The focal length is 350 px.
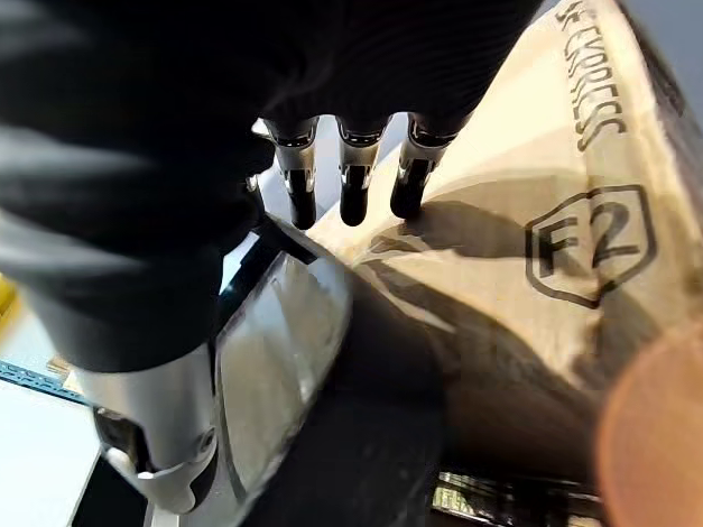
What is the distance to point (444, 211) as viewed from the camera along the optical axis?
0.146m

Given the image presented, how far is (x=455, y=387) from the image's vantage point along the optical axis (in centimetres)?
10.8

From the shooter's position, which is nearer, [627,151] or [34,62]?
[34,62]

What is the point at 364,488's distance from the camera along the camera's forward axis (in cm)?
8.1

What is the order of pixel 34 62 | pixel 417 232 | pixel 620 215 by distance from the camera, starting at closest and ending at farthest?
pixel 34 62 → pixel 620 215 → pixel 417 232

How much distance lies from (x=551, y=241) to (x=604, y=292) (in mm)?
22

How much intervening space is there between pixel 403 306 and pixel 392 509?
0.227 feet

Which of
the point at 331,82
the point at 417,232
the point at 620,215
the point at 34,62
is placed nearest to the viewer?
the point at 34,62

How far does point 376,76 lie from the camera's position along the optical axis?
73 mm

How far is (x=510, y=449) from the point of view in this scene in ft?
0.322

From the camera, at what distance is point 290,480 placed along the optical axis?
78mm

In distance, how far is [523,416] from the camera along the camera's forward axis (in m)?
0.096

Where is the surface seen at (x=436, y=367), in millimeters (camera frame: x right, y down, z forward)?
(26, 32, 108)

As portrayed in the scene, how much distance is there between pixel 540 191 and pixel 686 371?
63 millimetres

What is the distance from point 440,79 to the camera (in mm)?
77

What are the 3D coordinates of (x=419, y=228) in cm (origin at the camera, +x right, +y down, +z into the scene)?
(2.9, -1.5, 15.3)

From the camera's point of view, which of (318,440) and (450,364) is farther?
(450,364)

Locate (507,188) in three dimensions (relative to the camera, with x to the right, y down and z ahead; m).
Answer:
(0.054, -0.026, 0.128)

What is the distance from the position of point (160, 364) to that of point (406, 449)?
0.063 meters

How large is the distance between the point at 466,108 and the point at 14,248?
92 mm

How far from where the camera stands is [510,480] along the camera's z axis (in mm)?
100

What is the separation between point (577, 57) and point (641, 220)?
0.073 metres

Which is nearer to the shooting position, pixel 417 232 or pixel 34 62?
pixel 34 62
